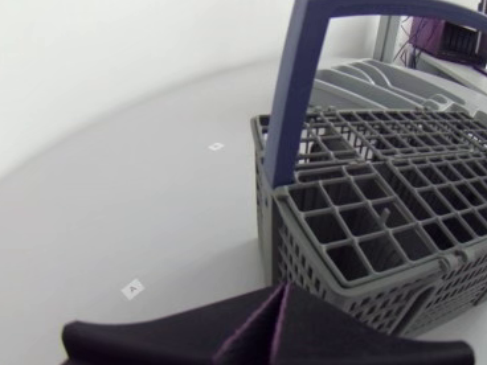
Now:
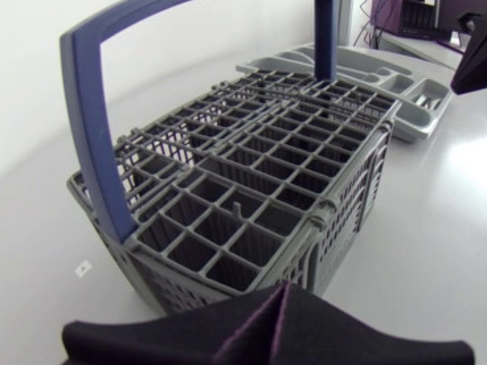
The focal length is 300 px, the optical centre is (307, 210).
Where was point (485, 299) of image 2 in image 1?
out of view
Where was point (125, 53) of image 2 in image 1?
[171, 44]
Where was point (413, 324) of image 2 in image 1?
out of view
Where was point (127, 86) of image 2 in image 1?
[171, 78]
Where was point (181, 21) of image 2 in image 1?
[232, 19]
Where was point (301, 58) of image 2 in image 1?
[358, 74]
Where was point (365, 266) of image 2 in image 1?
hidden
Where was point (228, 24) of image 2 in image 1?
[276, 28]
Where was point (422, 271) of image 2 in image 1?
out of view
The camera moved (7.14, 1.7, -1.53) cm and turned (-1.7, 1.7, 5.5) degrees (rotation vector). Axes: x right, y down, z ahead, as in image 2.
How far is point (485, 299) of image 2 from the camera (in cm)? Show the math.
Match in image 1: out of view, so can't triangulate
Estimated depth ≈ 23.1 cm
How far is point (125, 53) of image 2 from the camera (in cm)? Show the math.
Match in image 1: (171, 44)
Lens distortion: too large to triangulate
Estimated depth ≈ 50.6 cm
